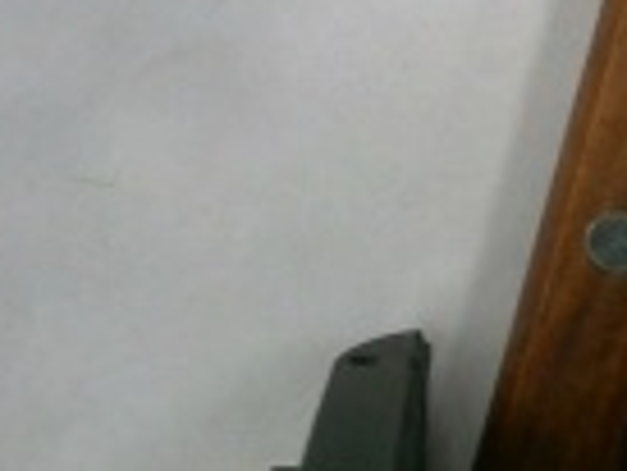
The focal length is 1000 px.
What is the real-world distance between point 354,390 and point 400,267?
2.7cm

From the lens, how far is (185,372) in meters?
0.112

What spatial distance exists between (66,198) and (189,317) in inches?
0.74

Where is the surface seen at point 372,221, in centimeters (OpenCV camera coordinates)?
(0.7, -0.1, 10.9)

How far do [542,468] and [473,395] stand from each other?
13 millimetres

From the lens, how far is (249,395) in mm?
111

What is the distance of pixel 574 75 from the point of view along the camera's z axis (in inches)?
4.15

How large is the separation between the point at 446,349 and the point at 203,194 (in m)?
0.031

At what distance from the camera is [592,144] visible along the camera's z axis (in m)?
0.095

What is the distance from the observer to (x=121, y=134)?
0.374 feet

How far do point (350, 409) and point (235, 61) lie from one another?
0.046 m

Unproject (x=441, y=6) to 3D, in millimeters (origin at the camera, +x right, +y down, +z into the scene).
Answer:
(14, -24, 108)

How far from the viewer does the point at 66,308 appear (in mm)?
115

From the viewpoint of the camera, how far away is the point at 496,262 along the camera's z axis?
106 mm

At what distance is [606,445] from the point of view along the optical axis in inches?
3.75

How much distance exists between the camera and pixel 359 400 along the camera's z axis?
0.269 ft

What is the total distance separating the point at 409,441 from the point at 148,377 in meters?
0.045

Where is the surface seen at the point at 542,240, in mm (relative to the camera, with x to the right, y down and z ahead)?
(23, 0, 98)
